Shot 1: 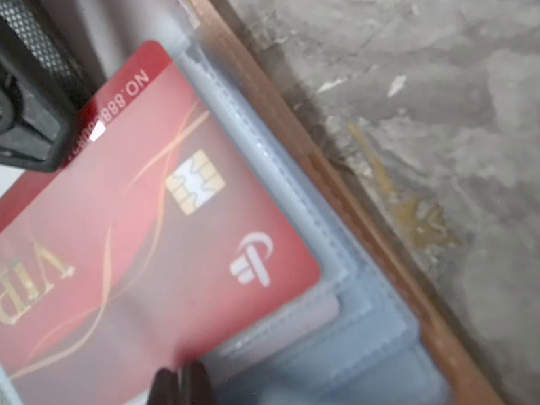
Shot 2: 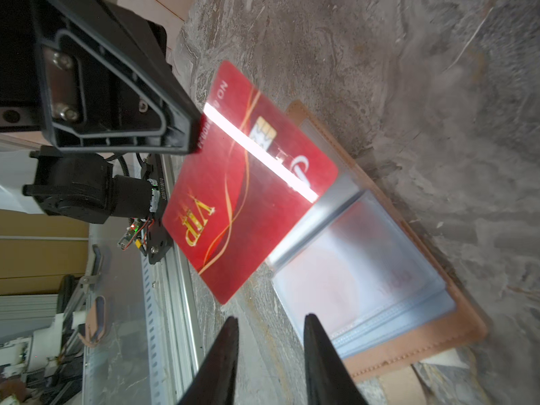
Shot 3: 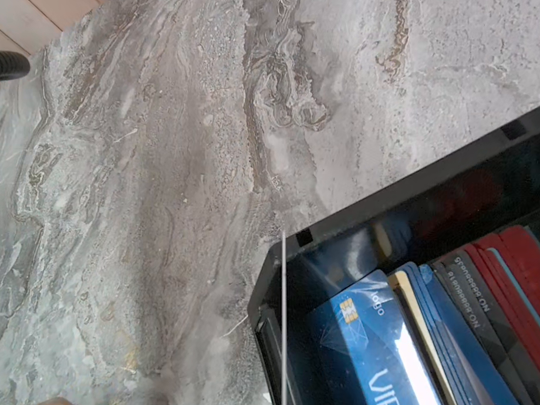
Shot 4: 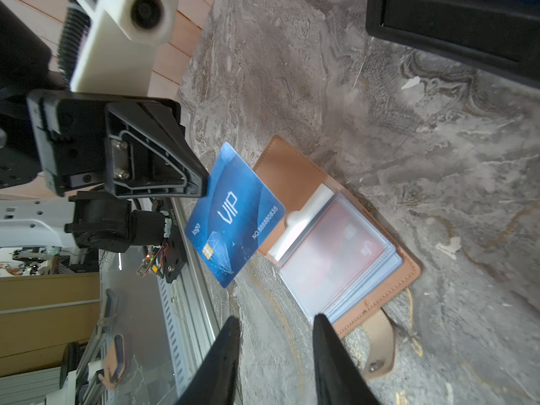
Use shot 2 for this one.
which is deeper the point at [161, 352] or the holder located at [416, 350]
point at [161, 352]
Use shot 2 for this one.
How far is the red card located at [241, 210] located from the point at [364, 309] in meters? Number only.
0.094
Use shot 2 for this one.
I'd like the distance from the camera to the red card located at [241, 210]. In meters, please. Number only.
0.091
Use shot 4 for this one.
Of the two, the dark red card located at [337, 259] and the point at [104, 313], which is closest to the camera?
dark red card located at [337, 259]
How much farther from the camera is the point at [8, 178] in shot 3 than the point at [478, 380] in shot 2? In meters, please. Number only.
0.348
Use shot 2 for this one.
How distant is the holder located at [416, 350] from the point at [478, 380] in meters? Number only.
0.024
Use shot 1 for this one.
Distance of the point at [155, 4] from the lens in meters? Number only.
0.099
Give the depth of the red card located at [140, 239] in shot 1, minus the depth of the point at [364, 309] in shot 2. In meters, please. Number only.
-0.036
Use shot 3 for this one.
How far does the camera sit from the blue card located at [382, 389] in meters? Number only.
0.185
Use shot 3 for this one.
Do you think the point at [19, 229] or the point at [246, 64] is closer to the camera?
point at [246, 64]
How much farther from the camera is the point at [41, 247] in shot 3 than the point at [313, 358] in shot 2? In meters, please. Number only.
0.304
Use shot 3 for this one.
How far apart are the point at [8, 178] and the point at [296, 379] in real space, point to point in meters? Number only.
0.421
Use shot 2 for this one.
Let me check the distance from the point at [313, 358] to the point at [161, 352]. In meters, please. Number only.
0.327
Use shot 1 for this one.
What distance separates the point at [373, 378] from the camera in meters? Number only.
0.089
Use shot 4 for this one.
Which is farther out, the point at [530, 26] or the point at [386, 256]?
point at [386, 256]
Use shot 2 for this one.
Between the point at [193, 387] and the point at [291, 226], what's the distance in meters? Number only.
0.052
